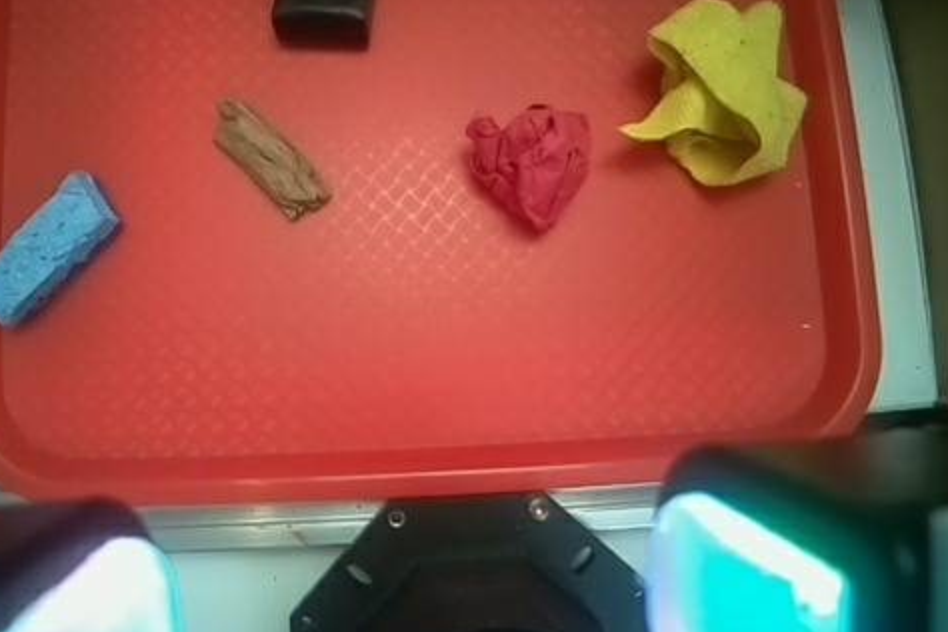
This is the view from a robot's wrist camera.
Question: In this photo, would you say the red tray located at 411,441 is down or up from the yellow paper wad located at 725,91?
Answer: down

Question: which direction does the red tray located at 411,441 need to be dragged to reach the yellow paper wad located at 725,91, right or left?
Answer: right

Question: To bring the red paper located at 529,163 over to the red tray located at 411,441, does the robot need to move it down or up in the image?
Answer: down

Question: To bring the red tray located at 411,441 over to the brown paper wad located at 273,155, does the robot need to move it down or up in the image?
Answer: up

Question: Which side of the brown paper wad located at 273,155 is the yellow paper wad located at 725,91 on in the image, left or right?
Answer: right

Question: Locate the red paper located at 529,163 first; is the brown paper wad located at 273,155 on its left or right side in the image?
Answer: left

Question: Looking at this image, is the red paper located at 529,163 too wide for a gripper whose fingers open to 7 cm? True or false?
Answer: False

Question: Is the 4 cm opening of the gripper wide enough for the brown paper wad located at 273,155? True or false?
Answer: True

